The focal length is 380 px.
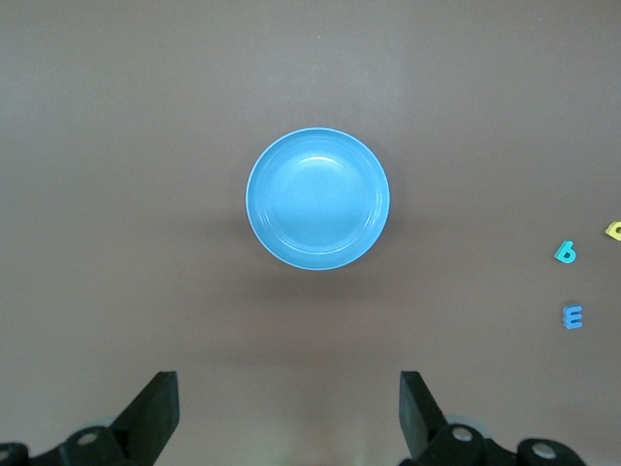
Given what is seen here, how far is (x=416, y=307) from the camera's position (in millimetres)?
580

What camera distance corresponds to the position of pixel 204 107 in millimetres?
512

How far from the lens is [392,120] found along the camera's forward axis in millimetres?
513

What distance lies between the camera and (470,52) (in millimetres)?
490

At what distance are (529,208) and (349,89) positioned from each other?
30.8 cm

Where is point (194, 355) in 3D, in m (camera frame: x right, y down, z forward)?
(-0.193, 0.192, 0.607)

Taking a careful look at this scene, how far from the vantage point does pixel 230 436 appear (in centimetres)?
64.6

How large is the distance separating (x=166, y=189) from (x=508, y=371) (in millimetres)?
605

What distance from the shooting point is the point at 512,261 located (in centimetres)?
56.0

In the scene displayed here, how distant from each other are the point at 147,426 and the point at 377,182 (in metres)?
0.440

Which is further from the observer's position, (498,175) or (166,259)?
(166,259)

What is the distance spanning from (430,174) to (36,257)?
60.2 cm

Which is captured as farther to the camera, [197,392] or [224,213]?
[197,392]

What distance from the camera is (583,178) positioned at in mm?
528

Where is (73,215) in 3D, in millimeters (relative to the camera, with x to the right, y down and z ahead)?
(-355, -33, 552)

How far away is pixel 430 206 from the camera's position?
541 millimetres

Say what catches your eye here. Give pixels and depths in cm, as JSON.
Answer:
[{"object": "blue plate", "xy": [319, 199], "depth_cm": 53.4}]

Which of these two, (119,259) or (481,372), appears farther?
(481,372)
